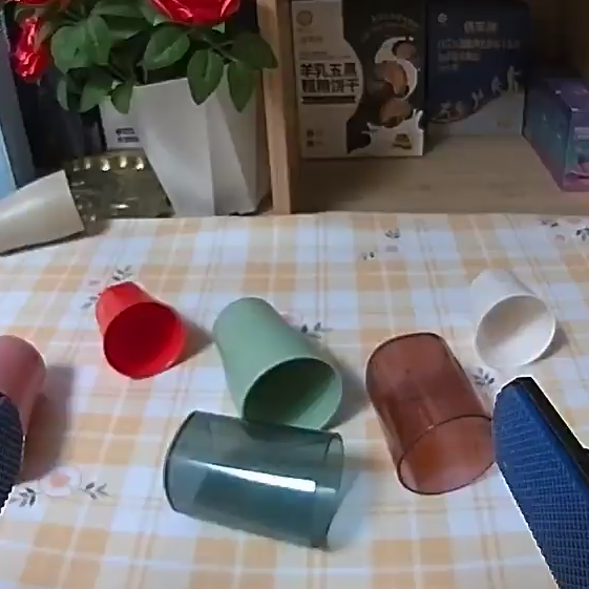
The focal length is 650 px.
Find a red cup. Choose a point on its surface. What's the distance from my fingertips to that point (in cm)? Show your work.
Where the fingertips would meet: pixel (257, 406), depth ~ 12.9 cm
Red cup: pixel (143, 337), depth ~ 51.8 cm
Ahead = object depth - fingertip depth = 51.8 - 12.9 = 38.9 cm
Right of the fingertips ~ -8.9 cm
Down from the fingertips ~ 5.3 cm
Total distance = sqrt(ahead**2 + right**2 + down**2) = sqrt(38.9**2 + (-8.9)**2 + 5.3**2) = 40.3 cm
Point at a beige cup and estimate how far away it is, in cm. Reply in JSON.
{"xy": [38, 214], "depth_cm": 67.4}
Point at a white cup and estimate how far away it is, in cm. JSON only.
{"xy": [516, 328], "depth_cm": 48.6}
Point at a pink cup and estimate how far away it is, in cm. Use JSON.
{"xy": [8, 365], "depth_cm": 44.3}
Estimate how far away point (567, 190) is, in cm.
76.3
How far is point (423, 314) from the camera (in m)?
0.546
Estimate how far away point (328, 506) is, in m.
0.344
